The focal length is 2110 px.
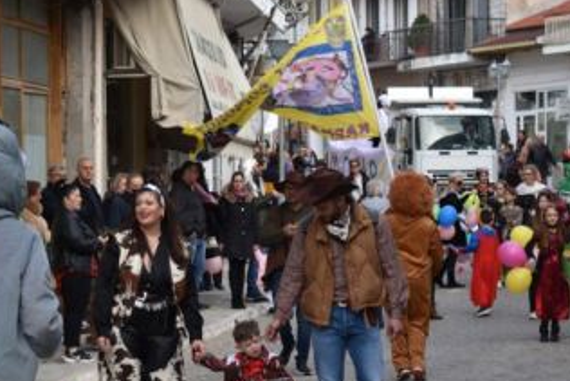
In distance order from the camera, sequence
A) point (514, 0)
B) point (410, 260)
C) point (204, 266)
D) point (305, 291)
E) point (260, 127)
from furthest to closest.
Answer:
point (514, 0), point (260, 127), point (204, 266), point (410, 260), point (305, 291)

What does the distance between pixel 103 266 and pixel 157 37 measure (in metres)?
17.6

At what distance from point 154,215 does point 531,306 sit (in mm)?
13456

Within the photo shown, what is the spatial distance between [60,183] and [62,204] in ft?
3.39

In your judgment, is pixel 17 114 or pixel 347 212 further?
pixel 17 114

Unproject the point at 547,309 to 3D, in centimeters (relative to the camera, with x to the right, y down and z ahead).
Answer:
(269, 122, 2167)

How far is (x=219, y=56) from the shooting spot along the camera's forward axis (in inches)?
1236

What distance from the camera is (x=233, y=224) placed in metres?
26.0

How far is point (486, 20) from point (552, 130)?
600 cm

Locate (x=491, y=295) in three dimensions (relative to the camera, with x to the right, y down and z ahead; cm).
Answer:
(249, 126, 2544)

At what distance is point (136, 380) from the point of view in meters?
11.6

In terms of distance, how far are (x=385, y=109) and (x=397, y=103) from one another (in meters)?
0.85

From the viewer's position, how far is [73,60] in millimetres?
27969

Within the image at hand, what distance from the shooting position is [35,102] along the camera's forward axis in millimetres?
26818

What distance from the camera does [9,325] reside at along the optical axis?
740 centimetres

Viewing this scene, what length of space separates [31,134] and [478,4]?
4166cm

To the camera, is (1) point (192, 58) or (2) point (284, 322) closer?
(2) point (284, 322)

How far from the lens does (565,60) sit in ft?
199

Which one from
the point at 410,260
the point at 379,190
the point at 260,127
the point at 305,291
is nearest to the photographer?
the point at 305,291

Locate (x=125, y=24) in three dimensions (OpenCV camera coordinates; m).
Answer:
(-2.15, -2.24, 28.54)

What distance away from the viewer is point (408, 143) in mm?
46050

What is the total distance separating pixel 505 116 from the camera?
64.7 m

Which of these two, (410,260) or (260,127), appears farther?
(260,127)
